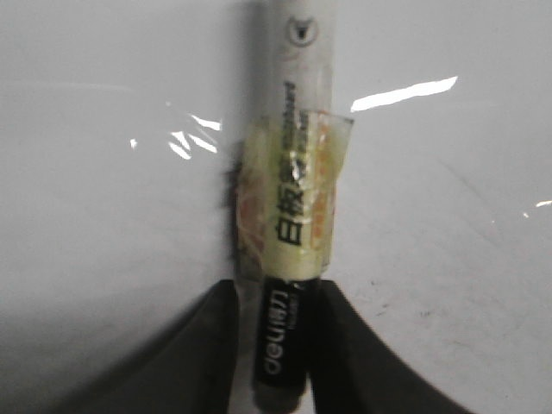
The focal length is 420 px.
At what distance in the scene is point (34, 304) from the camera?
0.347 feet

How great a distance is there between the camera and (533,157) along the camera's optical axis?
16.4cm

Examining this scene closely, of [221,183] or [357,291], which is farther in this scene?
[357,291]

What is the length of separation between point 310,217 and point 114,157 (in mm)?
51

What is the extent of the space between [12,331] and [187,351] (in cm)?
5.6

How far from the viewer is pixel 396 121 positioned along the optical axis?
5.40 inches

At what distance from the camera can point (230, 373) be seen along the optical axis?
0.371ft

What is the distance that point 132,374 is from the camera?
0.070 metres

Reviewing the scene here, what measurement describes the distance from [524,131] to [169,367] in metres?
0.150

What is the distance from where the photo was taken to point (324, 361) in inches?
3.96

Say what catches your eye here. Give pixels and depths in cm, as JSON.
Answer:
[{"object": "white marker", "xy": [297, 199], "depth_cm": 9.9}]

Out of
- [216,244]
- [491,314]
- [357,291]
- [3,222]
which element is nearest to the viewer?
[3,222]

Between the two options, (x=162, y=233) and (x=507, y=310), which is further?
(x=507, y=310)

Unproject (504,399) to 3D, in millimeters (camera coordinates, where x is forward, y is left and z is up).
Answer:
(186, -99, -91)

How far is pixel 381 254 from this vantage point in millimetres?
145

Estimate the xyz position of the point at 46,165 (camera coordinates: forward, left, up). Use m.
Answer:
(0.101, 0.054, 0.006)

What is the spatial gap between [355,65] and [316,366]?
85 mm

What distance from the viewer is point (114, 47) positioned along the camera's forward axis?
0.102m
